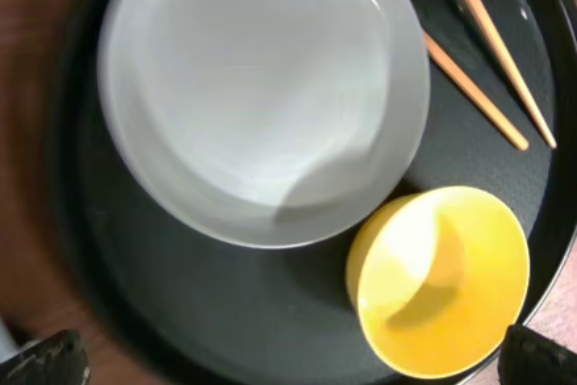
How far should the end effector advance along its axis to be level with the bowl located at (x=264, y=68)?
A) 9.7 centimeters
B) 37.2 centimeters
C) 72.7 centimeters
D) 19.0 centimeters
D) 19.0 centimeters
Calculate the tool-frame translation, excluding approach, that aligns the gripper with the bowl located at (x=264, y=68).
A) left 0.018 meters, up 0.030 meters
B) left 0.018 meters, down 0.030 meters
A) left 0.018 meters, up 0.030 meters
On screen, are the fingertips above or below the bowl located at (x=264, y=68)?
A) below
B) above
A) below
